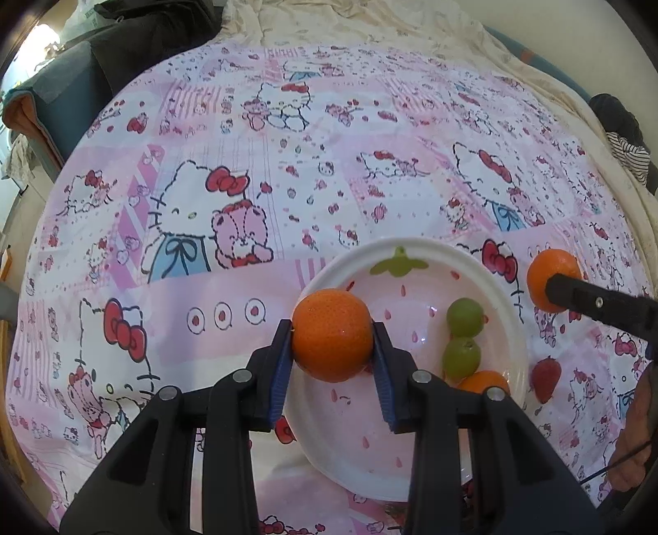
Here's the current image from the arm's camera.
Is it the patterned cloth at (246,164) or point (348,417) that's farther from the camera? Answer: the patterned cloth at (246,164)
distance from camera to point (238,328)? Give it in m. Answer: approximately 0.157 m
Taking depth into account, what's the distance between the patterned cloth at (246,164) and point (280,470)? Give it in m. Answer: approximately 0.252 m
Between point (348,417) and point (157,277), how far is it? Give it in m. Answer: approximately 0.167 m
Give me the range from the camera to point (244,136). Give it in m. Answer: approximately 0.240 m
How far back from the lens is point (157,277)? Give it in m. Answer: approximately 0.153 m
